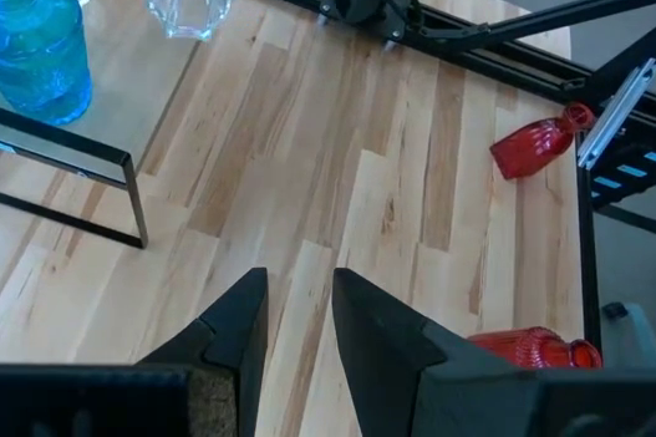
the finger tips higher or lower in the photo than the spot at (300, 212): lower
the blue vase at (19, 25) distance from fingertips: 22.6 cm
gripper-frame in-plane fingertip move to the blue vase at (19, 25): 15.0 cm to the left, 7.9 cm up
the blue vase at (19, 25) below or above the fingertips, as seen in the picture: above
